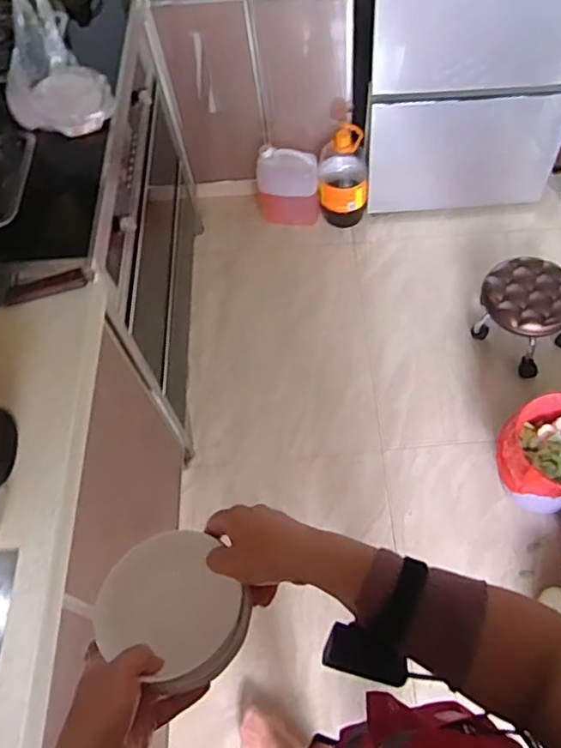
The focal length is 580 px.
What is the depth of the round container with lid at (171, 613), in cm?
51.4
